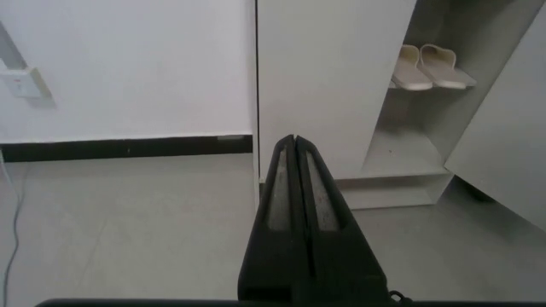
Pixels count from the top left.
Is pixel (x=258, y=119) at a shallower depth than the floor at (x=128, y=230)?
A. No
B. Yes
B. Yes
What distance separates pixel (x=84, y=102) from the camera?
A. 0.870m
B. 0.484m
A. 0.870m
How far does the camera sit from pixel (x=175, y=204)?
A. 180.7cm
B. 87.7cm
B. 87.7cm
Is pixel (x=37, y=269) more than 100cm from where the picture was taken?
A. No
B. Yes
A. No
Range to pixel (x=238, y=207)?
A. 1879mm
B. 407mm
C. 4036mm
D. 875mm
D. 875mm
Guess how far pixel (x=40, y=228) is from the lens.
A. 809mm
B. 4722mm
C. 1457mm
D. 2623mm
A. 809mm
